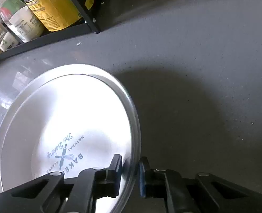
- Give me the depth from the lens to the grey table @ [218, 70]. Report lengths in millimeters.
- 211 mm
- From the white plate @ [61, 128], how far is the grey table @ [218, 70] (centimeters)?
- 19.2 cm
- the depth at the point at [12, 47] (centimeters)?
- 36.0 cm
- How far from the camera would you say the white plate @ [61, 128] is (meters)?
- 0.209 m
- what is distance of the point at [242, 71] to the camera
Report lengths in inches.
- 7.9 in
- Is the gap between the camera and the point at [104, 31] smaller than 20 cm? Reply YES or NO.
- NO
